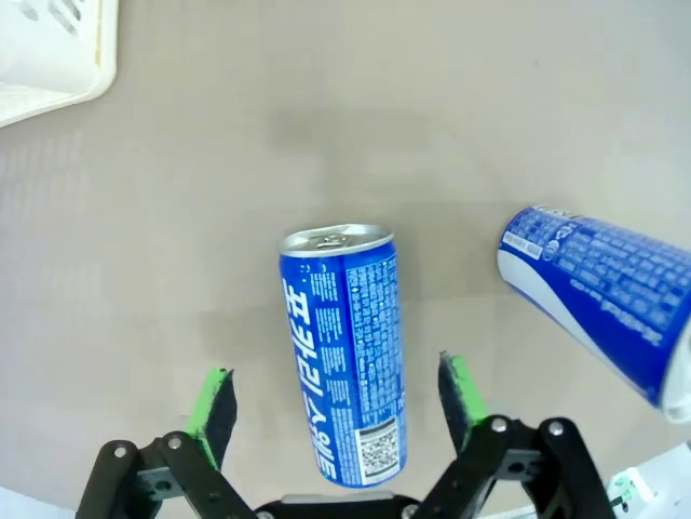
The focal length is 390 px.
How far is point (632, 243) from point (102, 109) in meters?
0.255

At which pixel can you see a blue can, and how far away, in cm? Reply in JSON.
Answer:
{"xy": [599, 297], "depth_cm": 11.7}

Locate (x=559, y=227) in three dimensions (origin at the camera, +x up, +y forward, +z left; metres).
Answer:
(0.018, 0.157, -0.097)

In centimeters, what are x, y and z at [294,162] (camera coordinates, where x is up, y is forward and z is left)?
(5.1, 18.6, 2.5)

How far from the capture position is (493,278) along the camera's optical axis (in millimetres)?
210

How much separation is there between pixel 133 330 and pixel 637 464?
46.6 cm

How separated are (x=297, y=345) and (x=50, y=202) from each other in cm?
17.0

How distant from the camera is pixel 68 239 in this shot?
0.188 meters

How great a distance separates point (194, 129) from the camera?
17.7 cm

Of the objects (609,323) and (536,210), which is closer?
(609,323)

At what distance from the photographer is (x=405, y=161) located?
18.9cm

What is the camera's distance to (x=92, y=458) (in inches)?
9.24

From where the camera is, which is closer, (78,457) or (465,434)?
(465,434)

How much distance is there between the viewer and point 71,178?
0.585ft

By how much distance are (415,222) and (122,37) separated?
0.623 ft

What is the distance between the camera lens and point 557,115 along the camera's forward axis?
185mm

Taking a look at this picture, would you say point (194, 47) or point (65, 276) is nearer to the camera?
point (194, 47)

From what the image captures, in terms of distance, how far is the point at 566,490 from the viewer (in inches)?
2.99
